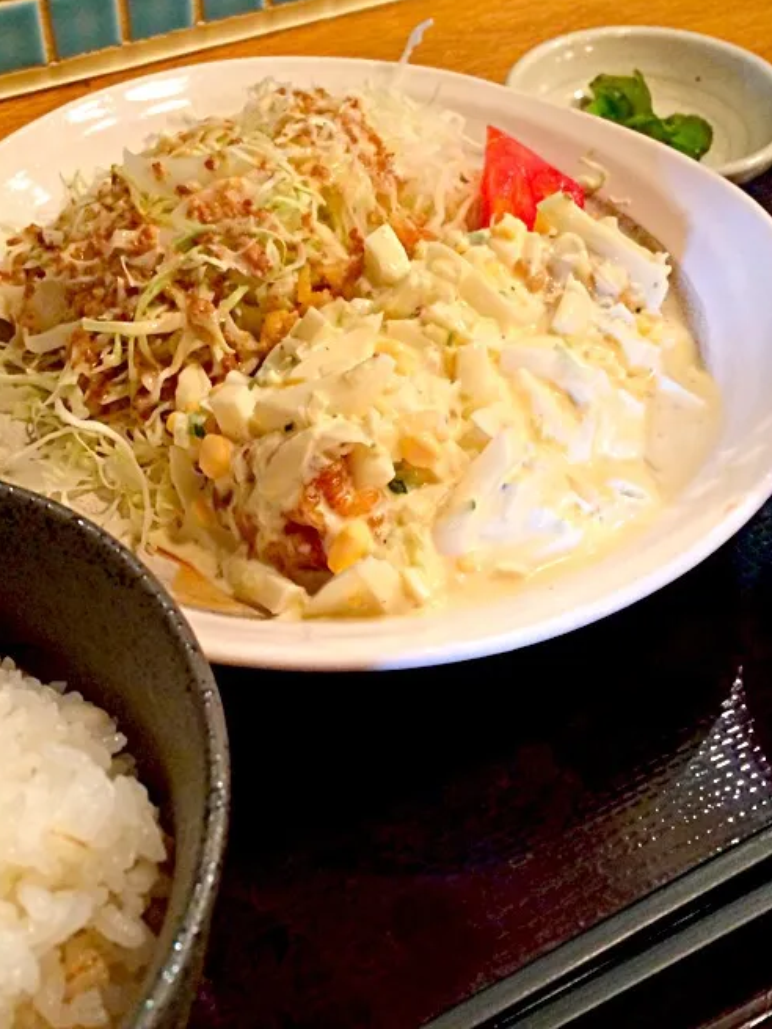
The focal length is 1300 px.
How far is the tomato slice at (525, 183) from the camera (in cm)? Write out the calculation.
Edges: (478, 192), (585, 192)
Physical size ≈ 2.8 cm
Size in pixels = 585 - 478 = 107 px
Distance from the camera = focal length · physical size / size in pixels = 1300 · 2.8 / 107 = 34.0 cm
